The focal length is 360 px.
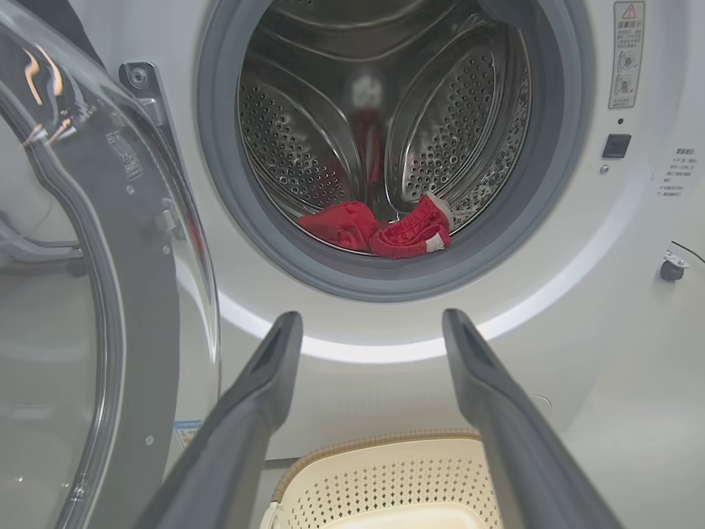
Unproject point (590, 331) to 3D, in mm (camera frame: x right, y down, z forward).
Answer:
(258, 73, 371)

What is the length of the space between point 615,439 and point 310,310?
63.1cm

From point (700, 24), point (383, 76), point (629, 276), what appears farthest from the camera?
point (383, 76)

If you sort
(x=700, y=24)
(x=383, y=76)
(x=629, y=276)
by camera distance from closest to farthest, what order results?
(x=700, y=24)
(x=629, y=276)
(x=383, y=76)

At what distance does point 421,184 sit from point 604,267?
350 millimetres

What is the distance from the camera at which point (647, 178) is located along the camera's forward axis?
0.300m

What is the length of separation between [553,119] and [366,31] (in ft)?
1.057

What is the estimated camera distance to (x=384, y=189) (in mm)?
632

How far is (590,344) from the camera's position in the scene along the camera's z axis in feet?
1.251

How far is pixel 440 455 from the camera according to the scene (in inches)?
15.60

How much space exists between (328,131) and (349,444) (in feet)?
1.504

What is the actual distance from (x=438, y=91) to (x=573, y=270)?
14.11 inches

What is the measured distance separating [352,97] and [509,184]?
0.309m

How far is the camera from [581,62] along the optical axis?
269mm

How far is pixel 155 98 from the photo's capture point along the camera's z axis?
0.802 feet

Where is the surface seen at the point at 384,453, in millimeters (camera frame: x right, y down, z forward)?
(36, 215, 394)

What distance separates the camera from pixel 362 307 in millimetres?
357

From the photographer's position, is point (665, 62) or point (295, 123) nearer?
point (665, 62)

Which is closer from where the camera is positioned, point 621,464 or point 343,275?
point 343,275

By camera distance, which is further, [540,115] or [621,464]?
[621,464]

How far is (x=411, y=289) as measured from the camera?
0.351m

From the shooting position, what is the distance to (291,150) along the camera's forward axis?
1.907 ft

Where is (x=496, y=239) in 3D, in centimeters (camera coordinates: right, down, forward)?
(14.6, -2.5, 35.6)
